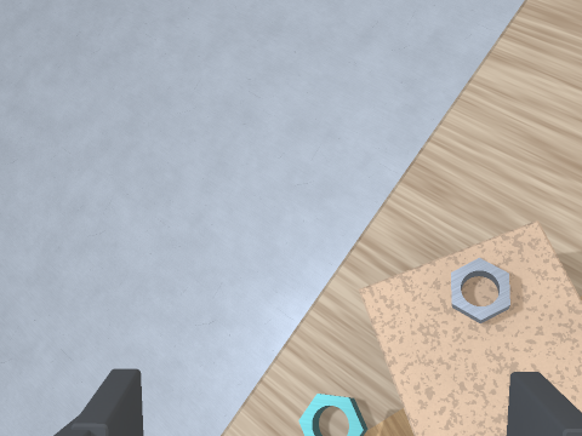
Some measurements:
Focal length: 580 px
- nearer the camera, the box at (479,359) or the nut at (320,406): The box.
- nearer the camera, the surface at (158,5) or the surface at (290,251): The surface at (290,251).
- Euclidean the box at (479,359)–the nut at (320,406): 8 cm.
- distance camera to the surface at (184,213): 110 cm.
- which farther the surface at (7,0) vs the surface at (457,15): The surface at (7,0).
